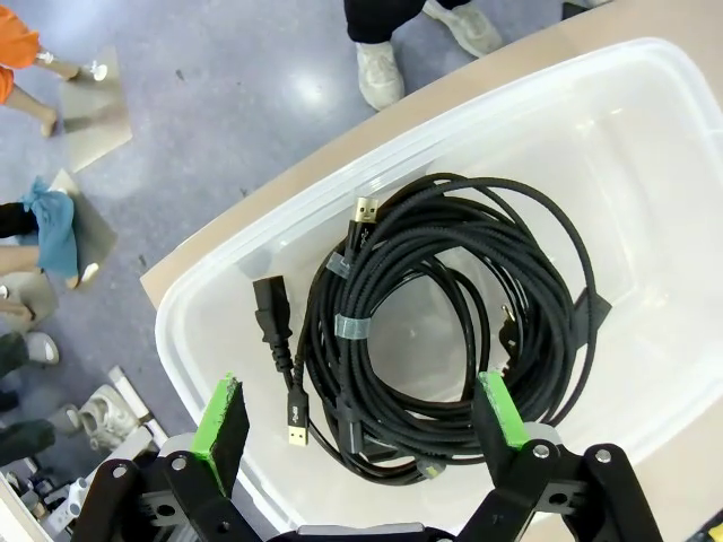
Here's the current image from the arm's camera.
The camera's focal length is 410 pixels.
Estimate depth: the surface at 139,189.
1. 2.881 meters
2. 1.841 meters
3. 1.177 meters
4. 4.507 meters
3
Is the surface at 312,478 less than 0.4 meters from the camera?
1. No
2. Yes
2
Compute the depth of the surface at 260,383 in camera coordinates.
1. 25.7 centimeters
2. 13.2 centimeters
1
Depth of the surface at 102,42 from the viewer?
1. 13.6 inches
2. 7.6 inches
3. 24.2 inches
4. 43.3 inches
4
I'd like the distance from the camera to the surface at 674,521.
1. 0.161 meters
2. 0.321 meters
2
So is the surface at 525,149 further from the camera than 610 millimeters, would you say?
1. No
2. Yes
1
